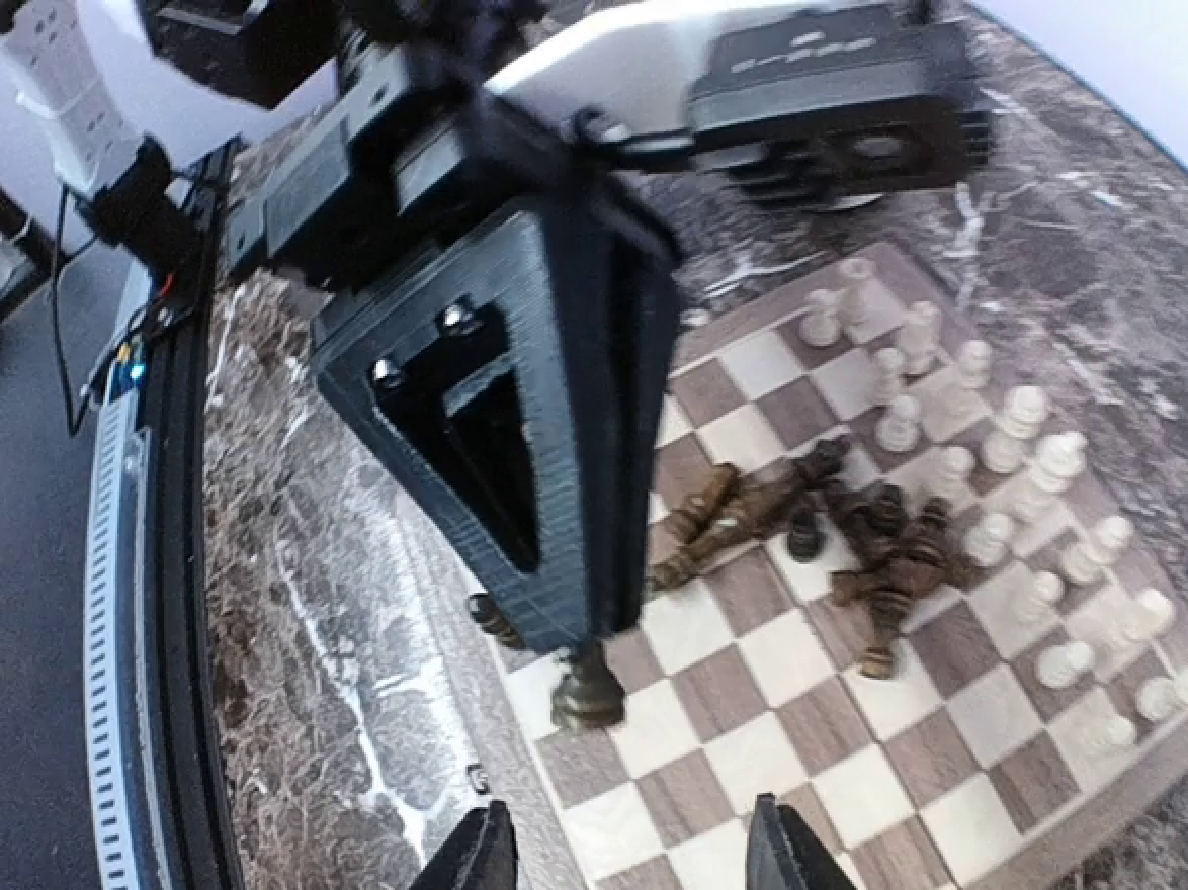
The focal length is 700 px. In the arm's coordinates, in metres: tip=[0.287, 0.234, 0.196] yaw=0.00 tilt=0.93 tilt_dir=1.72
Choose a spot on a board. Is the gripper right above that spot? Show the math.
Board: pixel (946, 779)
Going straight down, the gripper lands at: (716, 822)
Gap right in the image ≈ 0.086 m
Gap up in the image ≈ 0.008 m
Image right, in the arm's axes = (cos(yaw), sin(yaw)) = (cos(0.00), sin(0.00)) = (1.000, 0.000)
Image up, in the arm's axes = (-sin(yaw), cos(yaw)) = (0.000, 1.000)
Move = gap right · image right + gap up · image up = 0.086 · (1.000, 0.000) + 0.008 · (0.000, 1.000) = (0.086, 0.008) m
New position = tip + move = (0.287, 0.234) + (0.086, 0.008) = (0.373, 0.242) m
Length of the move = √(0.086² + 0.008²) = 0.086 m
Lined up (within 0.02 m)? 0.086 ≥ 0.02, so no
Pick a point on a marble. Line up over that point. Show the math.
Marble: pixel (1118, 292)
Going straight down, the gripper lands at: (716, 822)
Gap right in the image ≈ 0.246 m
Gap up in the image ≈ 0.245 m
Image right, in the arm's axes = (cos(yaw), sin(yaw)) = (cos(0.00), sin(0.00)) = (1.000, 0.000)
Image up, in the arm's axes = (-sin(yaw), cos(yaw)) = (0.000, 1.000)
Move = gap right · image right + gap up · image up = 0.246 · (1.000, 0.000) + 0.245 · (0.000, 1.000) = (0.246, 0.245) m
New position = tip + move = (0.287, 0.234) + (0.246, 0.245) = (0.533, 0.479) m
Length of the move = √(0.246² + 0.245²) = 0.347 m
Lined up to begin with (within 0.02 m)? 0.347 ≥ 0.02, so no
